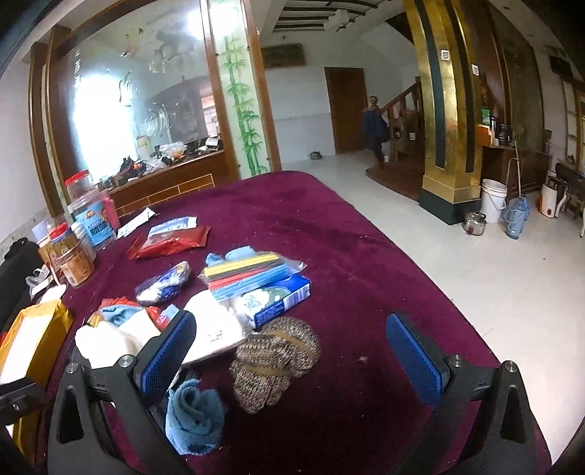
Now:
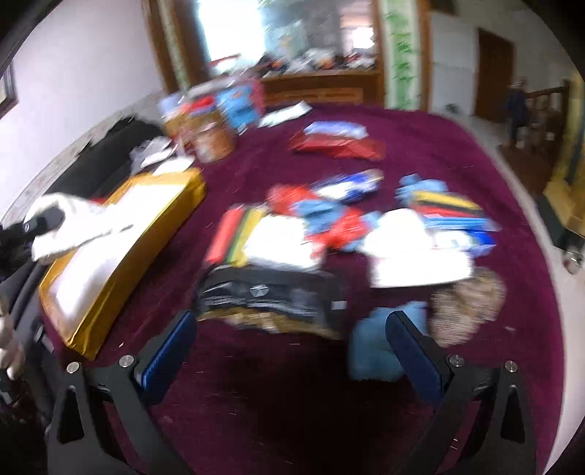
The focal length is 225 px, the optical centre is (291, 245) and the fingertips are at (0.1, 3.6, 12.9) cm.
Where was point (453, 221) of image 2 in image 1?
[243, 284]
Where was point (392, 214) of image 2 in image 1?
[193, 298]
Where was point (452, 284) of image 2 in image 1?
[234, 350]
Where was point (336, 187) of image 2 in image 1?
[151, 288]
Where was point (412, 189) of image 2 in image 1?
[207, 268]
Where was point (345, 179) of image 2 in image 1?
[159, 278]
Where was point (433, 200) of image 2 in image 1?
[220, 272]
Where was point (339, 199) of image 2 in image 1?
[156, 299]
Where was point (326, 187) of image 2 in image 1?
[144, 291]
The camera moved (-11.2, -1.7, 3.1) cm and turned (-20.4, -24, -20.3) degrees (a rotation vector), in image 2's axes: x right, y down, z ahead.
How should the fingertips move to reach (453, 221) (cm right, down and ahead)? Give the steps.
In image 1: (243, 284)
Lens distortion: too large to triangulate
Estimated depth: about 17.7 cm
Right of the camera: about 15.8 cm
Down from the camera: about -2.4 cm
From the fingertips = (right, down, depth) - fingertips = (15.8, -2.4, 17.7) - (0.1, 3.6, 12.9) = (15.7, -6.0, 4.8) cm
Between the fingers? no
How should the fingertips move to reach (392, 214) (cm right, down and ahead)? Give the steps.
In image 1: (193, 298)
Lens distortion: too large to triangulate
Estimated depth: about 22.0 cm
Right of the camera: about 10.7 cm
Down from the camera: about -3.4 cm
From the fingertips = (right, down, depth) - fingertips = (10.7, -3.4, 22.0) - (0.1, 3.6, 12.9) = (10.6, -7.0, 9.1) cm
Between the fingers? no
